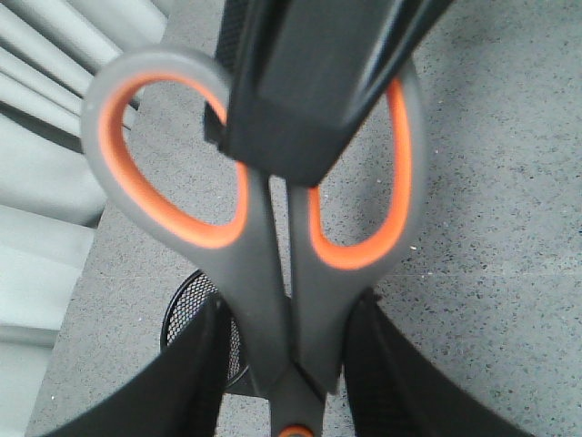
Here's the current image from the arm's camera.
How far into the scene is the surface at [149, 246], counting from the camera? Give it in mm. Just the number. 505
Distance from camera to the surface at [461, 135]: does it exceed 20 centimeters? Yep
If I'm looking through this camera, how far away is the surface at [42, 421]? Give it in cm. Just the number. 46.4
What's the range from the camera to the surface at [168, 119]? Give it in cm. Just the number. 59.6
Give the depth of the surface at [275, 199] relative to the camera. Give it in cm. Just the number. 30.1
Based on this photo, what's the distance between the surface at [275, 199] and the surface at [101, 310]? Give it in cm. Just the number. 30.2
